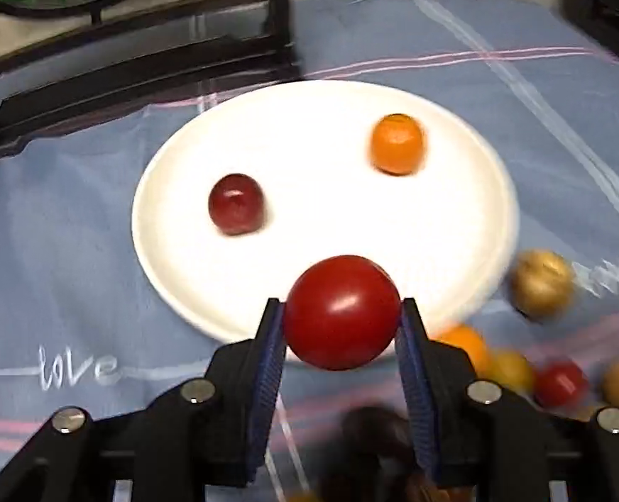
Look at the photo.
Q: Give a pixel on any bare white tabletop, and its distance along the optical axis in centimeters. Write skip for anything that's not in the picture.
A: skip
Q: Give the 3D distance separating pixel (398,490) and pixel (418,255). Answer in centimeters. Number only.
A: 15.1
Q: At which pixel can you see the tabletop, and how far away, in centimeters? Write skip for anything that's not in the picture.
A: (6,288), 27.1 cm
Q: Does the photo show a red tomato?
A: yes
